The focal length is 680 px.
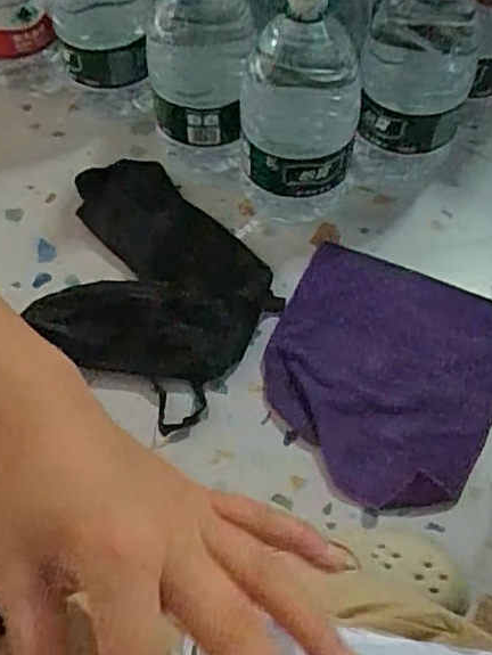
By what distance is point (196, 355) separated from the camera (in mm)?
916

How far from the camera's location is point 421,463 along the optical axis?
2.773 ft

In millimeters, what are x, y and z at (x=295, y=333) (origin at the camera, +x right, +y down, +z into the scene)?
(68, 7, 943)

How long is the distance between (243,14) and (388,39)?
0.725 feet

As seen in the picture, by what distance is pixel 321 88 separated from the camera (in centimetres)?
99.5

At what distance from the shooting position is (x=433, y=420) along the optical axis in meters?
0.877

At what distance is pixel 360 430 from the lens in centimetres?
87.3

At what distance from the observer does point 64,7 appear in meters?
1.025

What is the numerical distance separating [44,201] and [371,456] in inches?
24.60

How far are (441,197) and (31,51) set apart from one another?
70.9cm

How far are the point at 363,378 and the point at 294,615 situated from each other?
0.676 m

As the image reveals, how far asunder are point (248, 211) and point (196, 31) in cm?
26.8

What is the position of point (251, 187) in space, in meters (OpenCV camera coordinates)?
(0.008, -0.210, 1.017)

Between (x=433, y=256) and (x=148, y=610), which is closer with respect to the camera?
(x=148, y=610)

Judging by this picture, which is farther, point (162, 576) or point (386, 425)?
point (386, 425)

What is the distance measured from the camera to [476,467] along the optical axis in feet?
2.751

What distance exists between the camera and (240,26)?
3.085 ft

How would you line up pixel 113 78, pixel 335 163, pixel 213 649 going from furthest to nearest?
pixel 113 78 → pixel 335 163 → pixel 213 649

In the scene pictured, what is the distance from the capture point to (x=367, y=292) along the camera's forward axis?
97.1cm

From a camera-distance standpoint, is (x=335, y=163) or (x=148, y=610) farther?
(x=335, y=163)

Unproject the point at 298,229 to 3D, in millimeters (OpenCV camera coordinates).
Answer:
(80, -149, 1032)

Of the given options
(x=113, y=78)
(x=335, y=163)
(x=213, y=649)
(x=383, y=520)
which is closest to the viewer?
(x=213, y=649)

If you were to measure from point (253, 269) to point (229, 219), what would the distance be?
10.1cm
